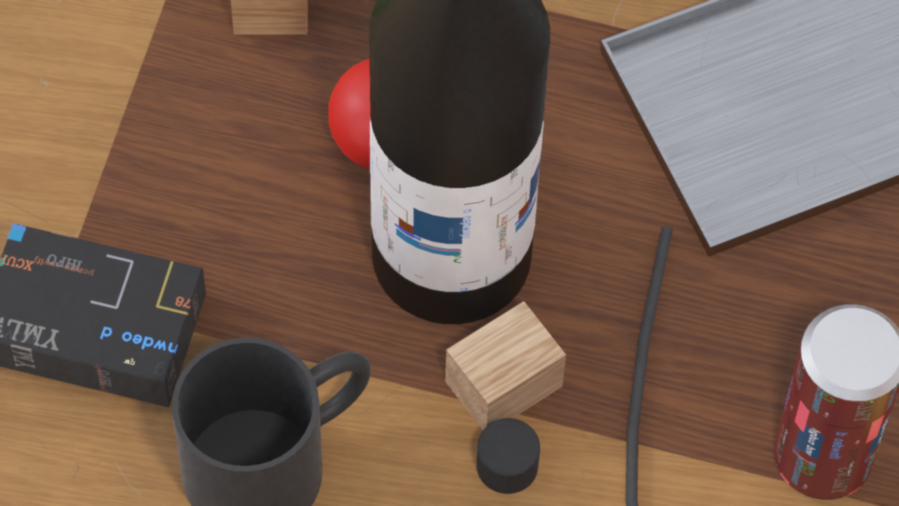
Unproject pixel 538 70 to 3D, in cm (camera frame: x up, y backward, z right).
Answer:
(8.8, -151.7, 4.3)

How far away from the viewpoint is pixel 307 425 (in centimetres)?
166.2

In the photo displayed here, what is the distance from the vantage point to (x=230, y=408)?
66.04 inches

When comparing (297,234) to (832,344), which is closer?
(832,344)

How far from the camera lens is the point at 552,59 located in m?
1.792

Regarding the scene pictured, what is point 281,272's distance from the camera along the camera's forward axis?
5.666ft

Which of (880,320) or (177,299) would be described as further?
(177,299)

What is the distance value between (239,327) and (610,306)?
0.663 ft

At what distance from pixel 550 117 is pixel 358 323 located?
6.61 inches

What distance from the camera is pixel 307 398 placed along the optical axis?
1625 millimetres

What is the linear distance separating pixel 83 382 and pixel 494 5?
1.153 feet

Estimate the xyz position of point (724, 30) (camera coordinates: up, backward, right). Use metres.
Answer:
(0.127, -1.799, 0.157)

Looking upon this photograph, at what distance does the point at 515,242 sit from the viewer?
1658 mm

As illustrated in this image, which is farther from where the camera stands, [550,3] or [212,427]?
[550,3]

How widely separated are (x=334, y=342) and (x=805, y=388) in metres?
0.275

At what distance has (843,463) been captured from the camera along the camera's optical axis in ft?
5.323

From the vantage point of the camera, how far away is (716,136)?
5.797ft
